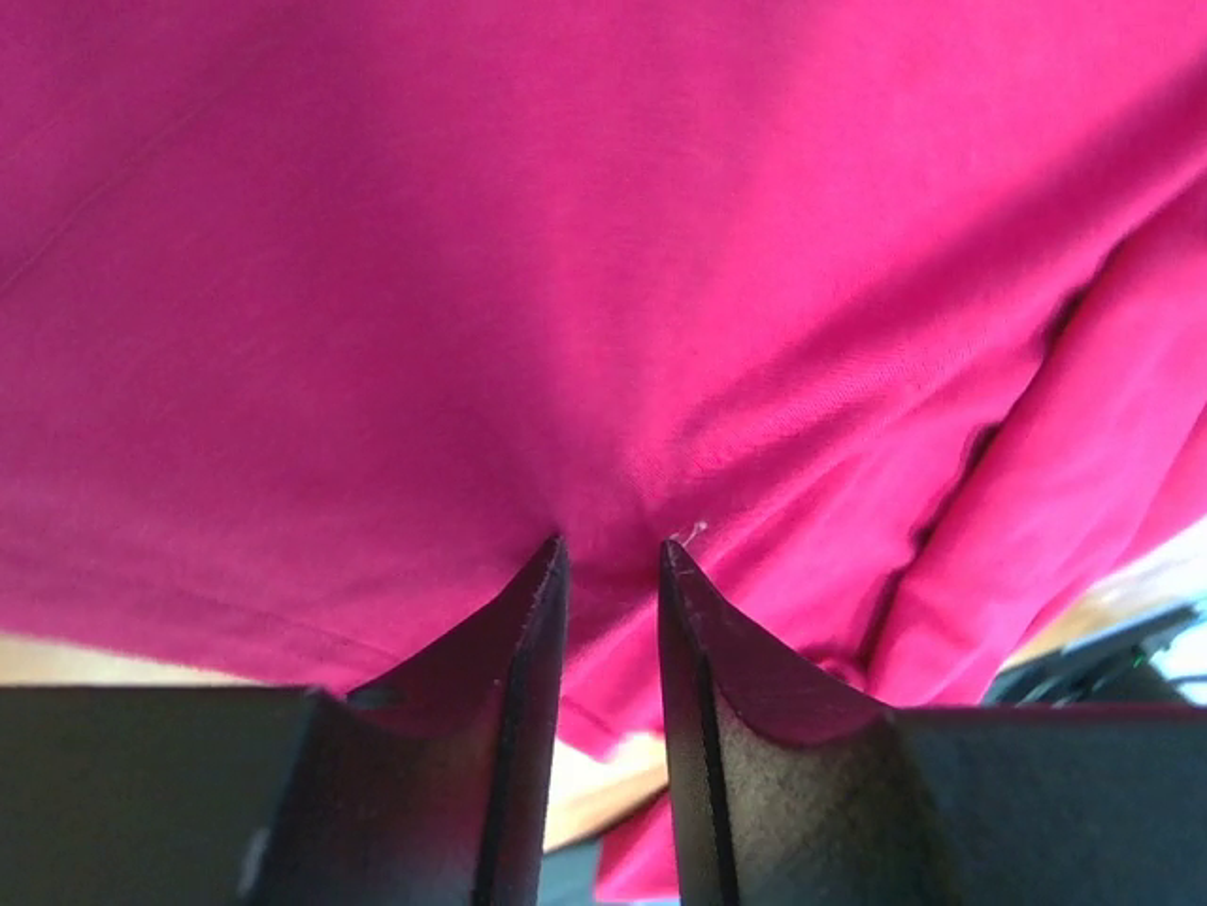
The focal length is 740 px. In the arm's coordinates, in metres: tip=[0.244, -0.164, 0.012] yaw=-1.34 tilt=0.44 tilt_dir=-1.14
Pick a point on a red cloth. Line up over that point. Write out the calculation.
Red cloth: at (387, 293)
Where the gripper would land: (594, 531)
Gap right in the picture ≈ -0.030 m
Gap up in the picture ≈ 0.061 m
Picture right, in the arm's axes = (cos(yaw), sin(yaw)) = (cos(-1.34), sin(-1.34)) = (0.229, -0.973)
Picture up, in the arm's axes = (-sin(yaw), cos(yaw)) = (0.973, 0.229)
Move = gap right × picture right + gap up × picture up = -0.030 × (0.229, -0.973) + 0.061 × (0.973, 0.229) = (0.052, 0.043) m
Target = tip + move = (0.244, -0.164) + (0.052, 0.043) = (0.296, -0.121) m
Distance to move = √(0.052² + 0.043²) = 0.067 m
Already lined up (within 0.02 m)? 0.067 ≥ 0.02, so no
